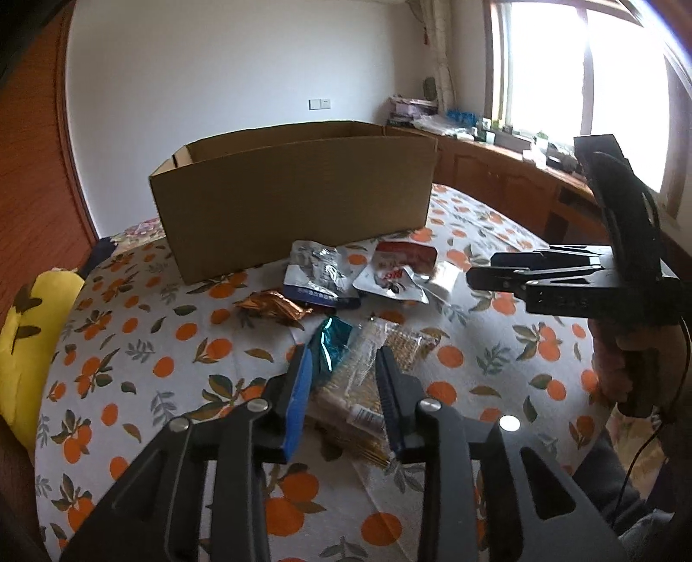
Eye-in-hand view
Figure out the length of the copper wrapper near (x=265, y=303). (Unit: m) -> 0.059m
How wide does the copper wrapper near (x=265, y=303) measure in m? -> 0.022m
Distance, the copper wrapper near (x=265, y=303) to the cardboard box near (x=234, y=198) in m? -> 0.100m
